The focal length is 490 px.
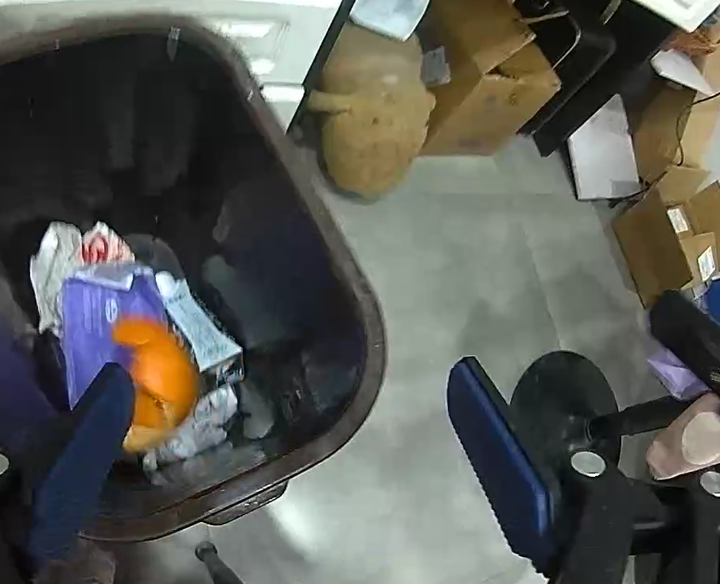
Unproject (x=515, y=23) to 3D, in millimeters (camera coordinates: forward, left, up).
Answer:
(783, -308, 487)

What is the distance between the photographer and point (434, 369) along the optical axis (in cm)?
89.9

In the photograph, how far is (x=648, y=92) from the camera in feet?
4.162

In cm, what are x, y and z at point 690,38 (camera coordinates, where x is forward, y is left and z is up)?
(96.5, -92.7, 63.2)

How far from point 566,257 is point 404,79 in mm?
637

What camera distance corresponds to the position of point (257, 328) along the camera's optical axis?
1.272ft

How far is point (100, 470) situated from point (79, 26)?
29.5 centimetres

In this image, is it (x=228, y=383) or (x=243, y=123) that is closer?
(x=243, y=123)

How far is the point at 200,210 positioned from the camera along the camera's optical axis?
396mm

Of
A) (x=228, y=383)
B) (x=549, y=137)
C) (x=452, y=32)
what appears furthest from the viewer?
(x=549, y=137)

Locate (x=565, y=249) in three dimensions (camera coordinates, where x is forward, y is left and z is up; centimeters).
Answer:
(116.6, -52.5, 9.5)

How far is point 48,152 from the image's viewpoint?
0.320 m

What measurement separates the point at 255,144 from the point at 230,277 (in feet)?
0.464

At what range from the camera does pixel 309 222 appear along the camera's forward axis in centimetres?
26.9

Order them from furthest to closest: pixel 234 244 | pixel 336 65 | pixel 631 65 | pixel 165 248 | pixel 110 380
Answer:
pixel 631 65 > pixel 336 65 > pixel 165 248 > pixel 234 244 > pixel 110 380

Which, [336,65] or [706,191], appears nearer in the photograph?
[336,65]

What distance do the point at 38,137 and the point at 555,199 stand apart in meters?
1.205

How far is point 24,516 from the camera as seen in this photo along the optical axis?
0.060m

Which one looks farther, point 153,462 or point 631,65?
point 631,65

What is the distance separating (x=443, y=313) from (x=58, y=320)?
0.715 meters

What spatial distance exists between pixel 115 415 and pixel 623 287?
137.9cm

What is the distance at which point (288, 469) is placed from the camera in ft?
0.693

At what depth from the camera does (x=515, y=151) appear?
121.6cm
